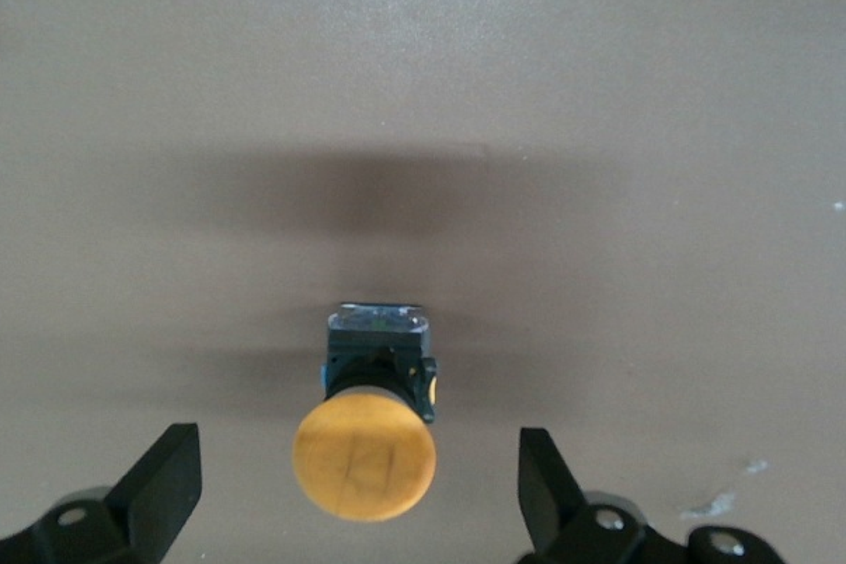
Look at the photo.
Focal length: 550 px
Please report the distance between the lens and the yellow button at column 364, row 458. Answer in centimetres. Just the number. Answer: 13.9
